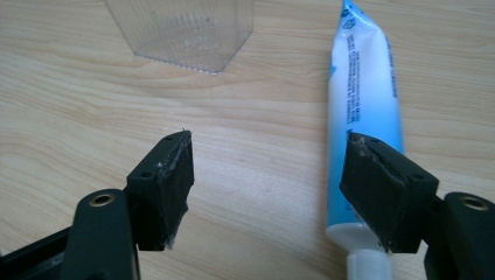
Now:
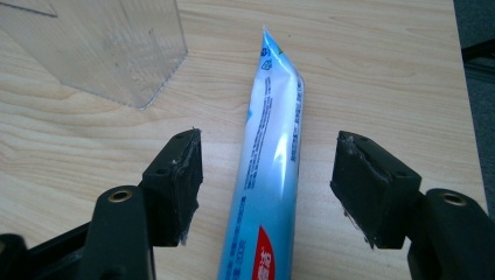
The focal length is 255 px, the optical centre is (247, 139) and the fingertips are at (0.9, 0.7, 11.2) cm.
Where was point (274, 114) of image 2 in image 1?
[365, 63]
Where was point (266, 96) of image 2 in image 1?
[351, 51]
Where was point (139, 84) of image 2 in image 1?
[209, 54]
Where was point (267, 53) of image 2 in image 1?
[349, 13]
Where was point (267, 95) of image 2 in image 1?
[352, 50]
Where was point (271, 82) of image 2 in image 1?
[354, 38]
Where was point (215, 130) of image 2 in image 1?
[291, 91]
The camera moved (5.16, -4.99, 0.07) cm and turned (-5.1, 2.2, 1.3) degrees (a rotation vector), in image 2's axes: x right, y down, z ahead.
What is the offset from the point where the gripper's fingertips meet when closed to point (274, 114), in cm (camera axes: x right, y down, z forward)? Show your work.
In image 1: (365, 63)
Lens distortion: small
Corrected for the turn = (365, 63) rotated by (5.1, -2.2, -1.3) degrees = (355, 36)
Disparity in x = 355 - 274 = 81 px
Pixels from centre = 355 - 247 = 108 px
Depth = (focal length × move right - pixels from centre × move ahead) / disparity = (255 × 5.16 - 108 × 0.07) / 81 = (1315.8 - 7.56) / 81 = 1308.24 / 81 = 16.2 cm
Right of the camera = (x - centre x) × depth / focal length = (274 - 247) × 16.2 / 255 = 1.7 cm
Down from the camera = (y - centre y) × depth / focal length = (114 - 139) × 16.2 / 255 = -1.6 cm
Offset = (right, down, depth) - fingertips = (1.7, -1.6, 16.2) - (0.9, 0.7, 11.2) = (0.8, -2.3, 5.0) cm
If I closed now, would that point be between the fingertips? no
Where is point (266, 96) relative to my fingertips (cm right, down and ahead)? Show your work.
In image 1: (351, 51)
Lens distortion: small
Corrected for the turn = (351, 51) rotated by (5.1, -2.2, -1.3) degrees = (341, 24)
Disparity in x = 341 - 266 = 75 px
Pixels from centre = 341 - 247 = 94 px
Depth = (focal length × move right - pixels from centre × move ahead) / disparity = (255 × 5.16 - 94 × 0.07) / 75 = (1315.8 - 6.58) / 75 = 1309.22 / 75 = 17.5 cm
Right of the camera = (x - centre x) × depth / focal length = (266 - 247) × 17.5 / 255 = 1.3 cm
Down from the camera = (y - centre y) × depth / focal length = (96 - 139) × 17.5 / 255 = -3.0 cm
Offset = (right, down, depth) - fingertips = (1.3, -3.0, 17.5) - (0.9, 0.7, 11.2) = (0.4, -3.7, 6.3) cm
If I closed now, would that point be between the fingertips? no
